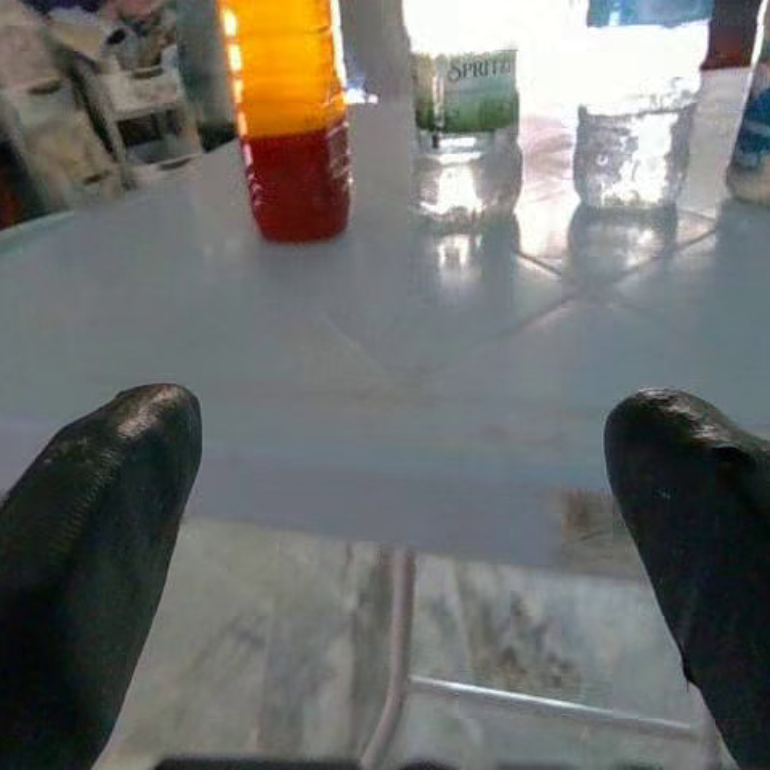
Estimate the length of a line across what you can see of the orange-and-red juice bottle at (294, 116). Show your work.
True size ≈ 6.1 cm
Endpoints: (238, 125), (347, 109)
Size in the image = √((347 − 238)² + (125 − 109)²) = 110 px
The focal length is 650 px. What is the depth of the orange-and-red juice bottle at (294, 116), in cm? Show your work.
Distance = focal length × true size ÷ size in the image = 650 × 6.1 ÷ 110 = 36.0 cm
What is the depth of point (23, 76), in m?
1.040
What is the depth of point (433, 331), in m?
0.269
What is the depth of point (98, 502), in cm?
6.5
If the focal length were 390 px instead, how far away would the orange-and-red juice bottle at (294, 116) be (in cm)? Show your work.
Distance = focal length × true size ÷ size in the image = 390 × 6.1 ÷ 110 = 21.6 cm
